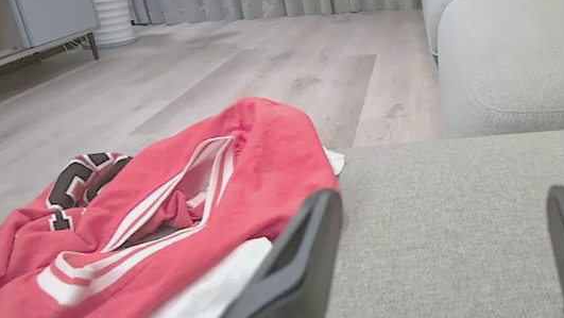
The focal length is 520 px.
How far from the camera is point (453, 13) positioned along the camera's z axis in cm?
132.0

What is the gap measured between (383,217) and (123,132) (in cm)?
163.1

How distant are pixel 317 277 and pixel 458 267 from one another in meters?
0.20

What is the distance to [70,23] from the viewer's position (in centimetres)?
284.0

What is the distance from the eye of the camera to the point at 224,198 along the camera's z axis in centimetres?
33.0

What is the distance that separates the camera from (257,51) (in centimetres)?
279.2

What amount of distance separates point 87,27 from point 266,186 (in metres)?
2.84

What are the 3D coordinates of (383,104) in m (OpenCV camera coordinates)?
(0.339, -0.185, 1.748)

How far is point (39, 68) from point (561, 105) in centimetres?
287.9

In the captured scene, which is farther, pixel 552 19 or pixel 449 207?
pixel 552 19

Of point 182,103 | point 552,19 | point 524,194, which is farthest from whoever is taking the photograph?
point 182,103

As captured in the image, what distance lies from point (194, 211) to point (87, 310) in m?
0.11

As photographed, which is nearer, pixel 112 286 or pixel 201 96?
pixel 112 286

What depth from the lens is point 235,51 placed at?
2854mm

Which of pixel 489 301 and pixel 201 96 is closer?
pixel 489 301

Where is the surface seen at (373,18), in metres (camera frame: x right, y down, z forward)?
(0.585, -0.920, 3.378)

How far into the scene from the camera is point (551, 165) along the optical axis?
35.6 centimetres

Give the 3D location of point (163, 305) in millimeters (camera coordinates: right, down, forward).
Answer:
(-54, 70, 273)

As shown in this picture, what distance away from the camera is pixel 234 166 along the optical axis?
14.70 inches

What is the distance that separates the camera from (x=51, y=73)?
9.476 feet

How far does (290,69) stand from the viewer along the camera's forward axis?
236.2 centimetres

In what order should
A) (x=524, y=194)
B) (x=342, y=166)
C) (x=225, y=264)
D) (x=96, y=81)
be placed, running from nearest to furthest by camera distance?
(x=225, y=264) < (x=524, y=194) < (x=342, y=166) < (x=96, y=81)

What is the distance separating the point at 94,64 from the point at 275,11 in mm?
1347
